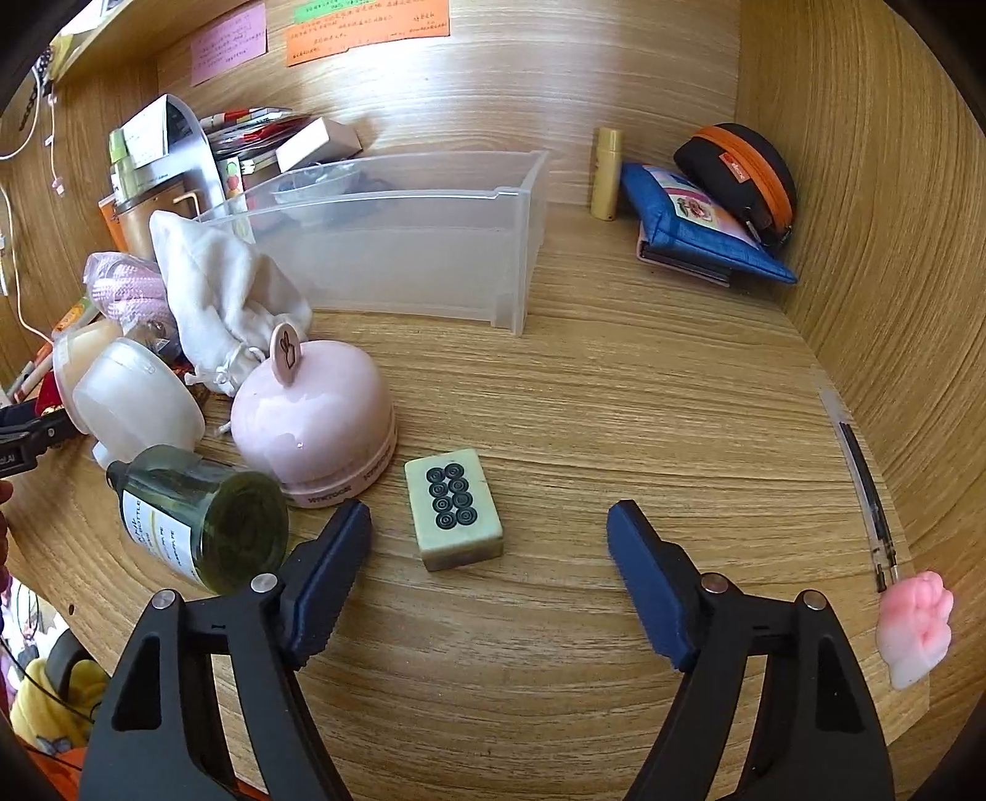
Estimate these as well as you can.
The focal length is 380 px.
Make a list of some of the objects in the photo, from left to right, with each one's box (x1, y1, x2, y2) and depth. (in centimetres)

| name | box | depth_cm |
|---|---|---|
| green glass bottle | [107, 445, 288, 594] | 8.2 |
| white cloth pouch | [150, 211, 312, 397] | 12.2 |
| clear plastic bin | [199, 152, 548, 335] | 16.7 |
| pink round container | [230, 324, 396, 508] | 10.8 |
| white box | [277, 117, 362, 173] | 29.4 |
| gold cylindrical bottle | [590, 128, 622, 221] | 31.0 |
| blue pouch | [621, 163, 797, 284] | 21.0 |

